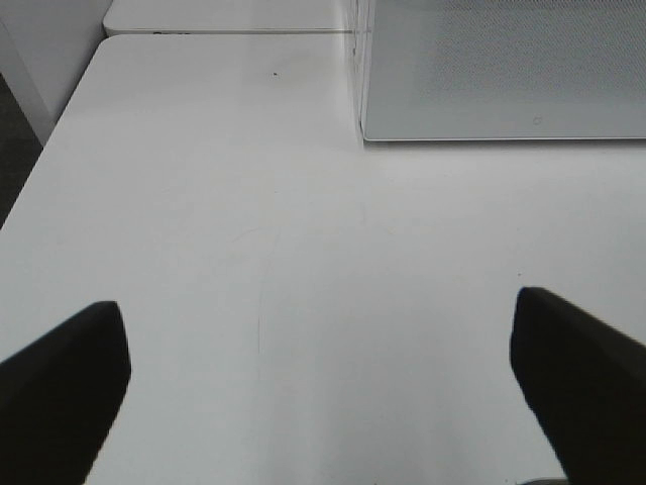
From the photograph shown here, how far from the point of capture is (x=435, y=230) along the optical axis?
1.547 ft

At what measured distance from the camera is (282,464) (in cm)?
33.9

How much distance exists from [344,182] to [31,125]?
37.5 cm

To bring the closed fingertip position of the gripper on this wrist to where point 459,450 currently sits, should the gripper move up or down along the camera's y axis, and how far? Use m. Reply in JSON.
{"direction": "down", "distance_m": 0.126}

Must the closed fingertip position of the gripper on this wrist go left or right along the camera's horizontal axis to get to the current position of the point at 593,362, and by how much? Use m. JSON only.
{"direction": "right", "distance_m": 0.049}

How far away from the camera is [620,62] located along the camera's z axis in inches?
18.28

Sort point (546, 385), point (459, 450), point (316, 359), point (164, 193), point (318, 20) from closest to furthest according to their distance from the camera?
1. point (546, 385)
2. point (459, 450)
3. point (316, 359)
4. point (164, 193)
5. point (318, 20)

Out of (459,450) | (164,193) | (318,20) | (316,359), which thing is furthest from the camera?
(318,20)

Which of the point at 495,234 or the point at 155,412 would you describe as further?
the point at 495,234

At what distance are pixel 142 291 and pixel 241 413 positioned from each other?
0.461 ft

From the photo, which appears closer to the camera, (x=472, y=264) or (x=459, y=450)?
(x=459, y=450)

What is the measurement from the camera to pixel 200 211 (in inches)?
19.19

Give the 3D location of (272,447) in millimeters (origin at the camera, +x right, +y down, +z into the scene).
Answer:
(-34, 156, 346)

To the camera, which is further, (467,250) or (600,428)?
(467,250)

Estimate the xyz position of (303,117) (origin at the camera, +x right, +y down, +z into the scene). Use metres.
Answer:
(-0.021, -0.120, 0.583)

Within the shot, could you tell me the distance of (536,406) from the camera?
0.370 feet

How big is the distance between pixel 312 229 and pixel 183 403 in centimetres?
18.8

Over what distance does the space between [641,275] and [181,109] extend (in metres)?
0.504

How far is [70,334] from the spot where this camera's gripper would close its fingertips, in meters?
0.055

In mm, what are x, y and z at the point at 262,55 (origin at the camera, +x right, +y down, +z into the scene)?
(-78, -221, 669)

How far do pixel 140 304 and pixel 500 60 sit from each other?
386 mm

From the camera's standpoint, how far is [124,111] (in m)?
0.590

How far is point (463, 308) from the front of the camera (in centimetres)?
41.8

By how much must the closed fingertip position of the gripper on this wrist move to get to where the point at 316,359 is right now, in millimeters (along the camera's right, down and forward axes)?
(-4, 76, 268)

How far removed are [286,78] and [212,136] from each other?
0.138 m

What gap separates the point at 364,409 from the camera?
0.363 meters

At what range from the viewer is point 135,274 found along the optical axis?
0.440 metres
